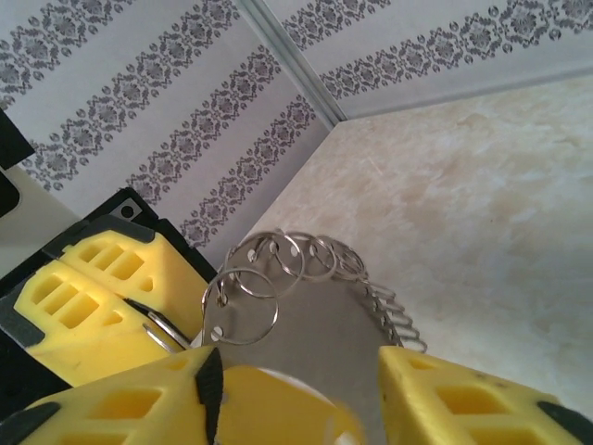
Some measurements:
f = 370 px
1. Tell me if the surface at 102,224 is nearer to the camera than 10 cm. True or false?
false
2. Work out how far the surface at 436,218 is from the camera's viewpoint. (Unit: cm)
43.8 cm
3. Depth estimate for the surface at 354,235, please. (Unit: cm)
52.2 cm
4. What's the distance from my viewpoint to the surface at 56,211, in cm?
15.8 cm
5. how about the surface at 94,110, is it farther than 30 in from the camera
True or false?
false
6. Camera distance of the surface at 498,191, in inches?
15.9 in
